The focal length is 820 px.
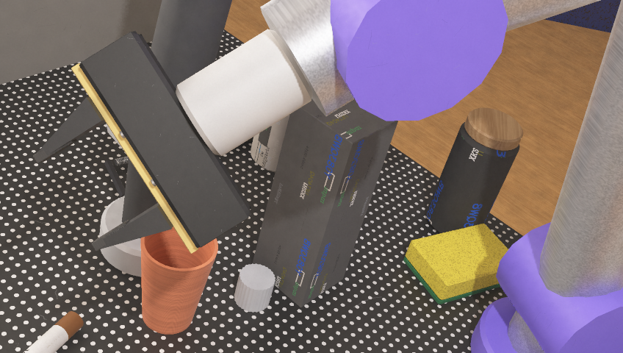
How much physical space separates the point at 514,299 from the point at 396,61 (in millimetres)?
397

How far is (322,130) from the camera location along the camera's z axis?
0.722 metres

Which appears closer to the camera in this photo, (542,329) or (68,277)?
(542,329)

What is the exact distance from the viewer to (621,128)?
0.606 m

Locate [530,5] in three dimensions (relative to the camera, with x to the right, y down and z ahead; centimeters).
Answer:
(13.0, -10.2, 48.7)

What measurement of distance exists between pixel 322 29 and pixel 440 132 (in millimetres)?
2311

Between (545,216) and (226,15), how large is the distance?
1983 millimetres

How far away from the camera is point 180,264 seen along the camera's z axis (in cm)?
77.8

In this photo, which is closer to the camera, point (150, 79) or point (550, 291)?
point (150, 79)

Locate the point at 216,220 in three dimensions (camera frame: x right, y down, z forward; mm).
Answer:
(-58, 26, 495)

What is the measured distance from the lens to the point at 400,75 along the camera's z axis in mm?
472

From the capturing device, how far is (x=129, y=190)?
0.782 metres

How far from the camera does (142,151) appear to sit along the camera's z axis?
1.600 feet

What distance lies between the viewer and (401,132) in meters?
2.679

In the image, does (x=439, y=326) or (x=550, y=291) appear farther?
(x=439, y=326)

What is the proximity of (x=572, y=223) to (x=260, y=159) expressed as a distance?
1.360 feet

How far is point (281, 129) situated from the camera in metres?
0.949

